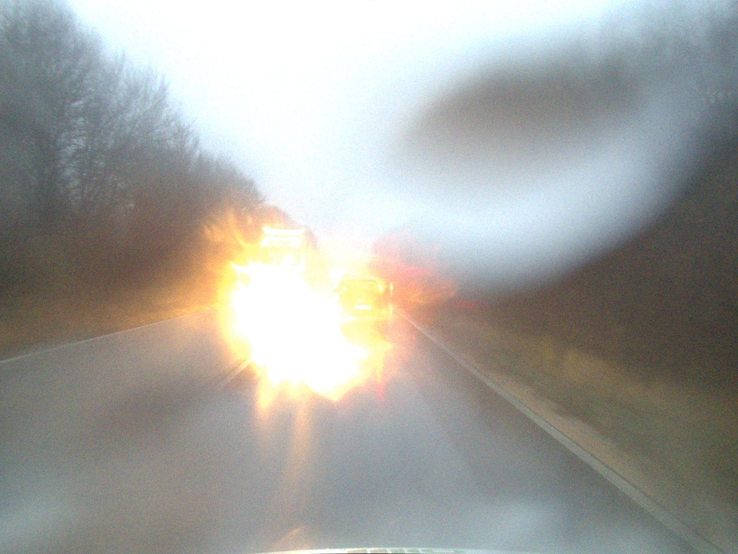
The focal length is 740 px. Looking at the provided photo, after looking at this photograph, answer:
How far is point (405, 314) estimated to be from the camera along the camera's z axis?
23.3m

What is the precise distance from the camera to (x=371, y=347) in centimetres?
2317

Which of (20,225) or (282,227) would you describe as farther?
(282,227)

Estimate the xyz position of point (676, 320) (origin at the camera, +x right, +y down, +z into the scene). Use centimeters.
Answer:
(696, 94, 1685)

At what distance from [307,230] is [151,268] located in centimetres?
940

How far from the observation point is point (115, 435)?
23.2 feet

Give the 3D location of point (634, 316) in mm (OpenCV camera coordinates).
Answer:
(6596, 942, 18494)

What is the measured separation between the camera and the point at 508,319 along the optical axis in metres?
25.5

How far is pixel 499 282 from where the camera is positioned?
125 ft

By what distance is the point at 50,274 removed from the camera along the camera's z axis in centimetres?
2388

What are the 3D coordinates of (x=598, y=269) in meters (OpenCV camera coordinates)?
(7.05, -0.22, 22.85)

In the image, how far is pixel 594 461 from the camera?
21.3ft

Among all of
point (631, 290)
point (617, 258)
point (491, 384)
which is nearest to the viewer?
point (491, 384)

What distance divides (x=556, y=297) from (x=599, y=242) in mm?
4252

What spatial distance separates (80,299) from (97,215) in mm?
5057

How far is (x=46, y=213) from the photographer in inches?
1003

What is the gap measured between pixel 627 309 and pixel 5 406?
15447 mm

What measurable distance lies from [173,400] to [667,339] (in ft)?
39.8

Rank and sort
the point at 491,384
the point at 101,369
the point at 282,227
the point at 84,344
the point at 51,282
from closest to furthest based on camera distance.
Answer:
the point at 491,384 → the point at 101,369 → the point at 84,344 → the point at 51,282 → the point at 282,227

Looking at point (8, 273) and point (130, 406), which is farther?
point (8, 273)

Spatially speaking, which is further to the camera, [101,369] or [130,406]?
[101,369]

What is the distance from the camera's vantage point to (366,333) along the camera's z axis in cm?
2317

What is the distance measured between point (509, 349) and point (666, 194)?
779cm
